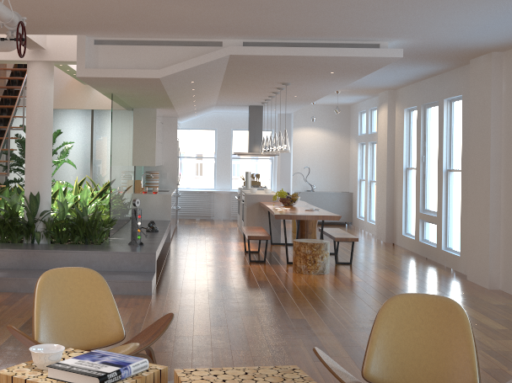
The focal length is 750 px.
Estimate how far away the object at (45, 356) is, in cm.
320.7
